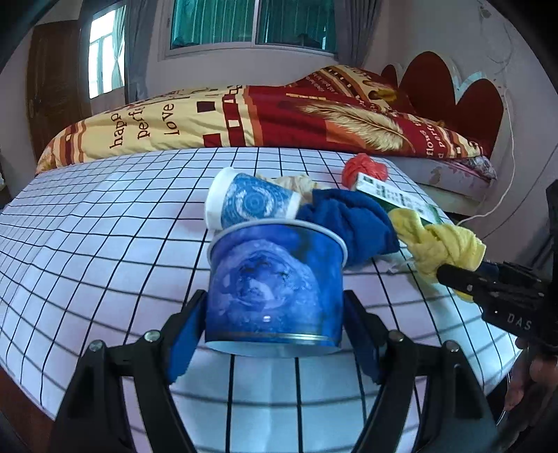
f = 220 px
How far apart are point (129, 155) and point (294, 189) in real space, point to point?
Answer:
It's about 17.6 inches.
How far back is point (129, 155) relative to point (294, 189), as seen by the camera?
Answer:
6.8 inches farther.
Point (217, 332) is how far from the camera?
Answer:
Approximately 3.4 inches.
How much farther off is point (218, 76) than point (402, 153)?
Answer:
It's 36.0 inches deeper.
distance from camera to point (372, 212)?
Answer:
Its depth is about 7.9 inches.
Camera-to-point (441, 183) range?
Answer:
22.6 inches, roughly.
